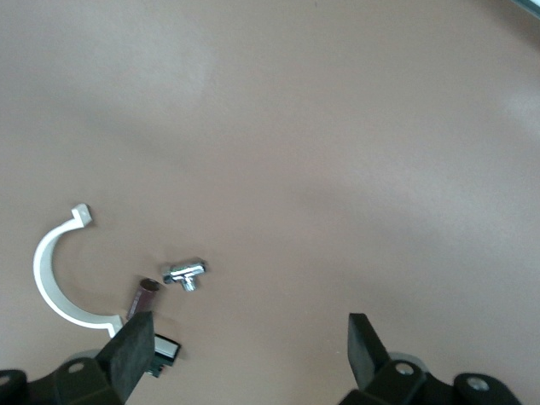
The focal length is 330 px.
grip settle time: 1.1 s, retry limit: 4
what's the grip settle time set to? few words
1.1 s

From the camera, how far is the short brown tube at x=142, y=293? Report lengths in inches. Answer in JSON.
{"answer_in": 18.1}

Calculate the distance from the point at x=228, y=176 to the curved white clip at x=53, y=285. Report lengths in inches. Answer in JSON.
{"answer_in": 12.0}

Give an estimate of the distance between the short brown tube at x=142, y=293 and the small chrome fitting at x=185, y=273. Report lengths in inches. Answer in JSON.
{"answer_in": 2.6}

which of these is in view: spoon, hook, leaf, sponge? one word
hook

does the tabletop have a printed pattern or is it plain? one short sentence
It's plain, with a few soft shiny reflections.

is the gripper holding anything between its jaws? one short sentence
No, the space between its jaws is empty.

